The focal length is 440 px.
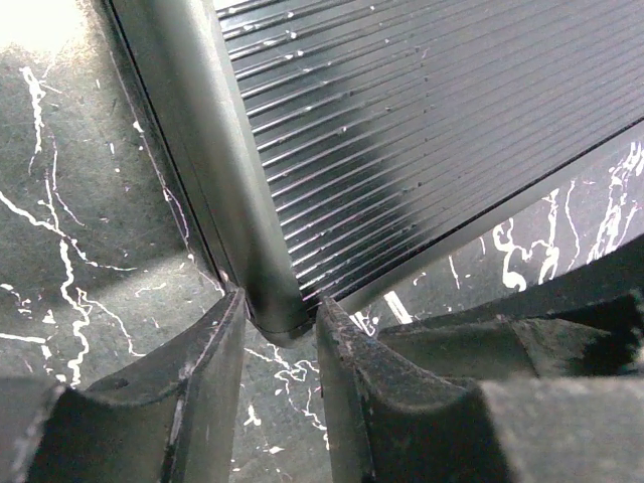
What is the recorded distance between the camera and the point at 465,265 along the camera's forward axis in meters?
0.300

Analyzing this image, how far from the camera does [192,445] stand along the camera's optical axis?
0.208ft

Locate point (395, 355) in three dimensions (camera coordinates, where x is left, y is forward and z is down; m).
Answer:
(-0.015, 0.092, 0.024)

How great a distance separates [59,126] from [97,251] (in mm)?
49

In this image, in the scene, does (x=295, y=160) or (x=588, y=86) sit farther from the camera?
(x=588, y=86)

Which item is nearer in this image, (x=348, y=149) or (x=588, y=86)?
(x=348, y=149)

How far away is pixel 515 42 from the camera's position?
0.163 m

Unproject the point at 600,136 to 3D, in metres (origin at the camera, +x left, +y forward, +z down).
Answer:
(-0.127, 0.209, -0.048)

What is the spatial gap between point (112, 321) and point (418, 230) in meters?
0.131

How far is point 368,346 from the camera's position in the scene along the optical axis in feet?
0.311

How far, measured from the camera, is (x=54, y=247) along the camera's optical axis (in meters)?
0.157

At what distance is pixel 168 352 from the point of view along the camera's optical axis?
0.286ft

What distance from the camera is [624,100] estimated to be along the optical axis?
8.31 inches

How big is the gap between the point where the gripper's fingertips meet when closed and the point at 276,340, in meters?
0.015

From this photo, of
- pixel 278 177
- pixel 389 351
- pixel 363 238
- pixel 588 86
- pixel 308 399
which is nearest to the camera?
pixel 389 351

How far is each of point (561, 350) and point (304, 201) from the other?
9.6 centimetres

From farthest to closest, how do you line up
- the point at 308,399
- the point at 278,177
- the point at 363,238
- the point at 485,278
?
the point at 485,278 > the point at 308,399 > the point at 363,238 > the point at 278,177

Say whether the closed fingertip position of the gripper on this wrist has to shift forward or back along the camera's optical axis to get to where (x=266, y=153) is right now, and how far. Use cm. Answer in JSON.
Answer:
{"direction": "back", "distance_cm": 2.6}

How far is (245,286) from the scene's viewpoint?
0.140 meters

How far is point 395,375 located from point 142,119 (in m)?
0.135

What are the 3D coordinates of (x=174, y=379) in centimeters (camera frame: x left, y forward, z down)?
(2.5, 7.2, 2.3)

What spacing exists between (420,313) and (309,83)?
0.663 ft

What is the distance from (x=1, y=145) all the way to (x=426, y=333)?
0.163 meters

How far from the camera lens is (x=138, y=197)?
6.63 inches

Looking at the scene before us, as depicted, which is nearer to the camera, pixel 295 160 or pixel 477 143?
pixel 295 160

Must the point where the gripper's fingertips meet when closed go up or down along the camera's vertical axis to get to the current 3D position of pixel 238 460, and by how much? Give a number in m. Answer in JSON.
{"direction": "down", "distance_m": 0.107}

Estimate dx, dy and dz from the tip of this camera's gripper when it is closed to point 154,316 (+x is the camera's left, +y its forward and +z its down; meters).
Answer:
(0.059, 0.040, 0.014)
